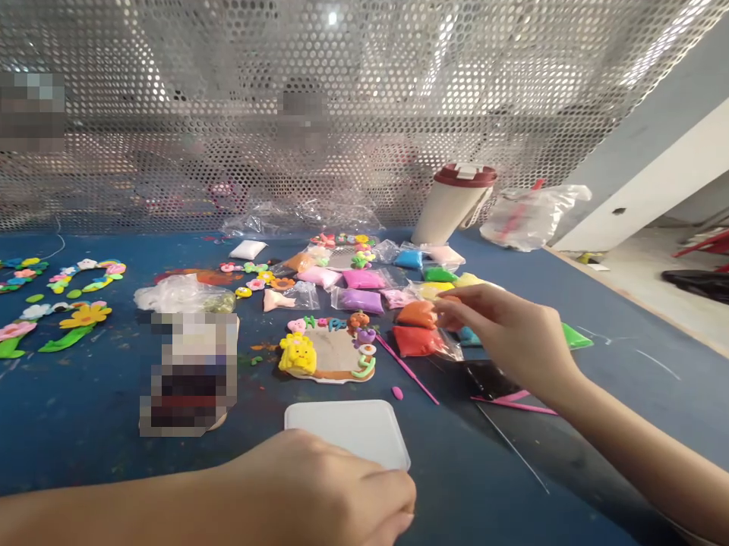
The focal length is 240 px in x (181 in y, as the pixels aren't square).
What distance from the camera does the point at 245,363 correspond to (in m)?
0.265

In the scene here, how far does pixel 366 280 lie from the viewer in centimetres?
40.8

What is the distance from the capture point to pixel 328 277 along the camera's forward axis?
39.2 centimetres

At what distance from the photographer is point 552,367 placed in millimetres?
220

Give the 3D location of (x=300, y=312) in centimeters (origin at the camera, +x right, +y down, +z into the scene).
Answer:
(-9.1, 7.7, 33.8)

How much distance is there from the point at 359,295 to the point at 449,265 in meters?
0.208

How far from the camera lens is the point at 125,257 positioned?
0.371m

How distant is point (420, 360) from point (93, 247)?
0.657 m

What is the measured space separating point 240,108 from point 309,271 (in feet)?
2.600

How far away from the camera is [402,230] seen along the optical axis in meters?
0.571

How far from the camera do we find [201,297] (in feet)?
0.970

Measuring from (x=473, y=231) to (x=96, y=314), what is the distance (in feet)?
2.473

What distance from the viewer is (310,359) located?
0.808ft

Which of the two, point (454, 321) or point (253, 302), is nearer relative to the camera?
point (454, 321)

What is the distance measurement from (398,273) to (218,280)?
0.318 meters

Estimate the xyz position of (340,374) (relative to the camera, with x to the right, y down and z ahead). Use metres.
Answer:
(-0.027, 0.151, 0.271)

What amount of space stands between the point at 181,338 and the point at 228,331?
0.180 ft

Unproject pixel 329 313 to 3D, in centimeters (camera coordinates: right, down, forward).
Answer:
(-5.1, 8.0, 35.3)

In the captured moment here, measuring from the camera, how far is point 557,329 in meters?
0.235
